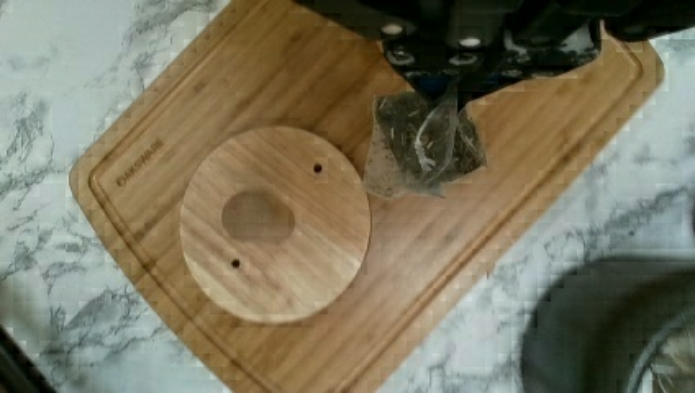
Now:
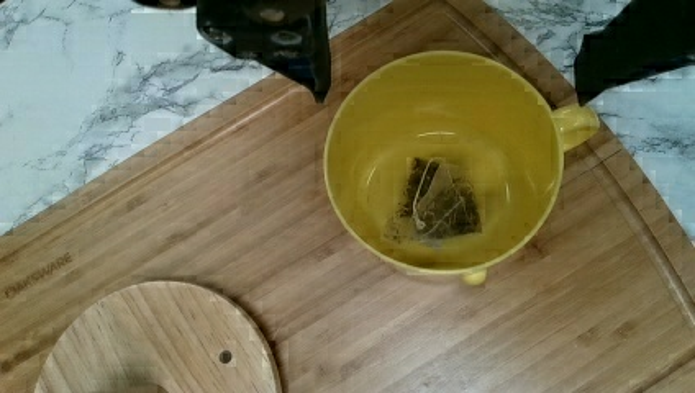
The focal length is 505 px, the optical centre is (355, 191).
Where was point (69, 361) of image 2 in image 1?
[200, 205]
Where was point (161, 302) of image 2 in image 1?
[256, 144]
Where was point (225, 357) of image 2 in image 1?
[317, 168]
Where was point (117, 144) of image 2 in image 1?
[160, 49]
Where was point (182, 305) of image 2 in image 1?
[273, 142]
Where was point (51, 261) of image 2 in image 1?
[146, 148]
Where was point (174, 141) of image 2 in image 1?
[213, 32]
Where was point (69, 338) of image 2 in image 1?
[193, 191]
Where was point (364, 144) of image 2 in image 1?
out of view
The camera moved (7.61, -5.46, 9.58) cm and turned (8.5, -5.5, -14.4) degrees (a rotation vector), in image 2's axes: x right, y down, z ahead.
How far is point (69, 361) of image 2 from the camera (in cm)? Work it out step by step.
Match in image 1: (200, 205)
Lens distortion: small
Corrected for the turn = (200, 205) rotated by (-8.5, 5.5, 14.4) degrees = (242, 246)
Disparity in x = 242 - 69 = 173 px
Pixels from centre = 242 - 355 = -113 px
Depth = (focal length * move right - pixels from centre * move ahead) / disparity = (505 * 7.61 - (-113) * 9.58) / 173 = (3843.05 - (-1082.54)) / 173 = 4925.59 / 173 = 28.5 cm
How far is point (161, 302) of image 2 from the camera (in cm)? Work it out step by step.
Match in image 1: (256, 144)
Lens distortion: small
Corrected for the turn = (256, 144) rotated by (-8.5, 5.5, 14.4) degrees = (311, 202)
Disparity in x = 311 - 161 = 150 px
Pixels from centre = 311 - 355 = -44 px
Depth = (focal length * move right - pixels from centre * move ahead) / disparity = (505 * 7.61 - (-44) * 9.58) / 150 = (3843.05 - (-421.52)) / 150 = 4264.57 / 150 = 28.4 cm
